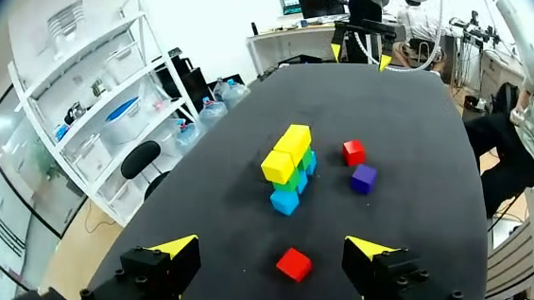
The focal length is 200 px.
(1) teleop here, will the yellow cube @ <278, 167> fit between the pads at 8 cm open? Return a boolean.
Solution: True
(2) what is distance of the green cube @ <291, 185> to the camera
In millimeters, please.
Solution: 280 mm
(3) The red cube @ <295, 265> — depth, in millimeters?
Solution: 214 mm
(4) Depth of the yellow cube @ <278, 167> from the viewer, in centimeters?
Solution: 25.3 cm
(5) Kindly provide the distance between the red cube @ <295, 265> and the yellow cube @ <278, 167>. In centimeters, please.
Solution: 12.4 cm
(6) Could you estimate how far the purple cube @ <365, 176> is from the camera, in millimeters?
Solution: 273 mm
